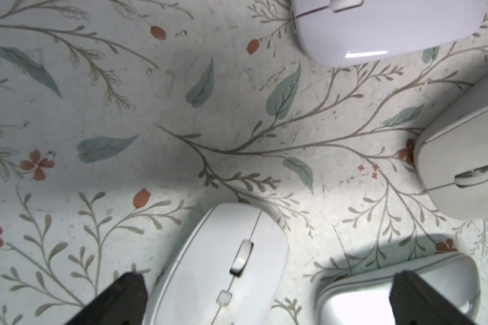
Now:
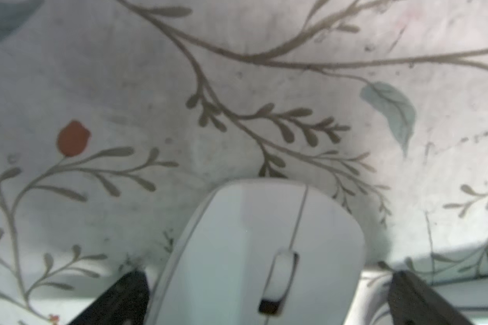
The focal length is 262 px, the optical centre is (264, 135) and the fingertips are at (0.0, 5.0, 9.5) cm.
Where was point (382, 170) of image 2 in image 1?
[302, 202]
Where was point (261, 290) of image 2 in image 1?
[231, 261]
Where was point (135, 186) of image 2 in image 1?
[170, 222]
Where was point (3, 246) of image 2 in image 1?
[92, 267]
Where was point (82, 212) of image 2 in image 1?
[140, 240]
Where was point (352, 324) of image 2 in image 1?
[307, 315]
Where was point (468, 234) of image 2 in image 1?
[363, 238]
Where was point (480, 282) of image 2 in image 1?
[379, 270]
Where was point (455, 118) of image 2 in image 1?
[333, 171]
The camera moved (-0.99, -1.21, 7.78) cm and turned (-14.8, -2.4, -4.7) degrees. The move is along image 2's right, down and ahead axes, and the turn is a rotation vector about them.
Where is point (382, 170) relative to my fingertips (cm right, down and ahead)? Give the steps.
Same point in image 1: (302, 202)
Lens distortion: small
Corrected for the turn = (302, 202) rotated by (14.8, 2.4, 4.7) degrees = (309, 136)
Parallax in x = 309 − 382 = -73 px
Pixels from centre = 309 − 264 = 45 px
Depth = (focal length × move right − pixels from centre × move ahead) / parallax = (262 × (-0.99) − 45 × 7.78) / (-73) = (-259.38 − 350.1) / (-73) = -609.48 / (-73) = 8.3 cm
Right of the camera = (x − centre x) × depth / focal length = (382 − 264) × 8.3 / 262 = 3.7 cm
Down from the camera = (y − centre y) × depth / focal length = (170 − 135) × 8.3 / 262 = 1.1 cm
From the fingertips = (right, down, depth) − fingertips = (3.7, 1.1, 8.3) − (0.0, 5.0, 9.5) = (3.7, -3.9, -1.2) cm
Would the fingertips close on that exact spot? no
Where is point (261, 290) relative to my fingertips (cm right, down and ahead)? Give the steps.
Same point in image 1: (231, 261)
Lens distortion: small
Corrected for the turn = (231, 261) rotated by (14.8, 2.4, 4.7) degrees = (238, 183)
Parallax in y = 183 − 290 = -107 px
Pixels from centre = 183 − 135 = 48 px
Depth = (focal length × move down − pixels from centre × move ahead) / parallax = (262 × (-1.21) − 48 × 7.78) / (-107) = (-317.02 − 373.44) / (-107) = -690.46 / (-107) = 6.5 cm
Right of the camera ≈ -0.1 cm
Down from the camera ≈ 3.6 cm
From the fingertips = (right, down, depth) − fingertips = (-0.1, 3.6, 6.5) − (0.0, 5.0, 9.5) = (-0.1, -1.4, -3.0) cm
Would the fingertips close on that exact spot? no
